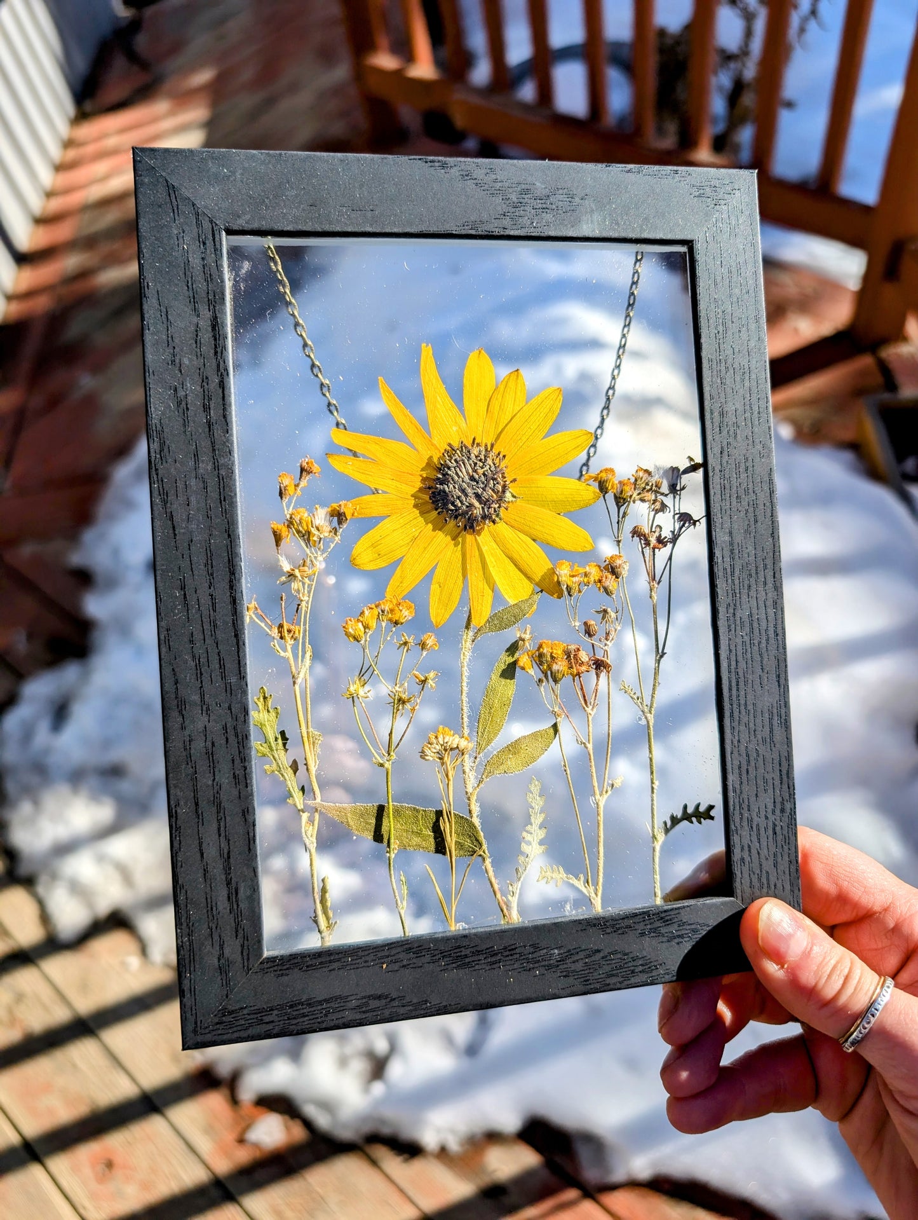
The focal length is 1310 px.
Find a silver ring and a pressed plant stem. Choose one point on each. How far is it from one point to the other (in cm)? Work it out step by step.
Silver ring: pixel (868, 1015), depth ≈ 33.9 cm
Pressed plant stem: pixel (310, 770), depth ≈ 32.9 cm
Offset in the image plane ≈ 15.7 cm
Depth offset = 33.9 − 32.9 = 1.0 cm
Total distance = √(offset in the image plane² + depth offset²) = √(15.7² + 1.0²) = 15.7 cm
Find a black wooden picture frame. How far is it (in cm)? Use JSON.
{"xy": [213, 576], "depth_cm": 31.8}
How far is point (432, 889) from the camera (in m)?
0.331
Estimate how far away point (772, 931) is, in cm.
32.6
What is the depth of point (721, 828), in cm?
33.9
